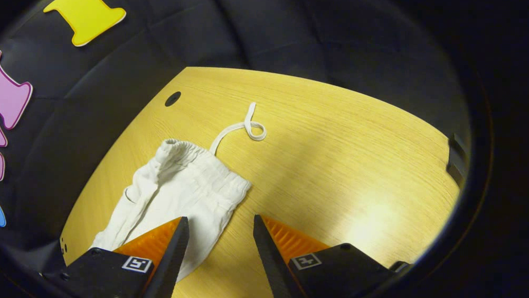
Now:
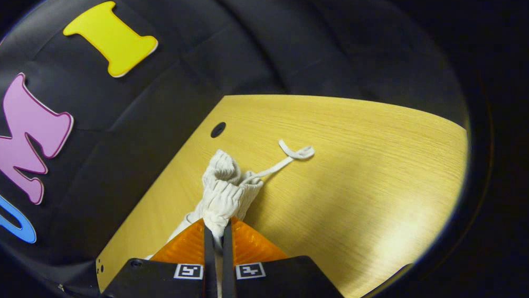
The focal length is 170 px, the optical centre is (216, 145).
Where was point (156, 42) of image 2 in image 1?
[124, 13]
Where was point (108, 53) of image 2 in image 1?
[75, 24]
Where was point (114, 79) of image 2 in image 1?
[75, 48]
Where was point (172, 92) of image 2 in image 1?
[131, 61]
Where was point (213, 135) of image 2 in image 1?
[167, 103]
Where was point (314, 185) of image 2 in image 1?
[254, 160]
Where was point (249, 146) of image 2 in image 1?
[197, 117]
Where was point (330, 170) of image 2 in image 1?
[273, 147]
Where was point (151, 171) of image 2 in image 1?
[105, 141]
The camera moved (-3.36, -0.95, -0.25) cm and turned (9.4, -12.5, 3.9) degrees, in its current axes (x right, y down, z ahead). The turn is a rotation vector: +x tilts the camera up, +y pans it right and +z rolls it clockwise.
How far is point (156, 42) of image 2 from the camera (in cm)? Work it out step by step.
Match in image 1: (124, 13)
Lens distortion: too large to triangulate
Depth ≈ 38.1 cm
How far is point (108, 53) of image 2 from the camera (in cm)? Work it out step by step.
Match in image 1: (75, 24)
Lens distortion: too large to triangulate
Depth ≈ 31.8 cm
